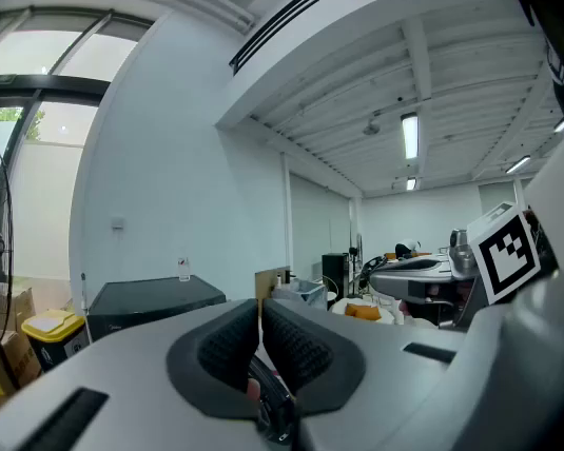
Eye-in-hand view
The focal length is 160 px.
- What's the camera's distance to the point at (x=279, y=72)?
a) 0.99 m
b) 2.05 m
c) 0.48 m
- a
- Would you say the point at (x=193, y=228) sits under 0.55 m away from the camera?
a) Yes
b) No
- b
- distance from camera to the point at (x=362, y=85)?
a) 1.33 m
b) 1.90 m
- a
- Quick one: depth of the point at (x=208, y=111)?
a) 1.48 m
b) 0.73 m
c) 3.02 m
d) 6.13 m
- a
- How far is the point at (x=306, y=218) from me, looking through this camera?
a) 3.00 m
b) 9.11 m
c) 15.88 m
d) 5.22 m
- a
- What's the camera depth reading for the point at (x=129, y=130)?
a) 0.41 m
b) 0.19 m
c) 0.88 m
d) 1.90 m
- c
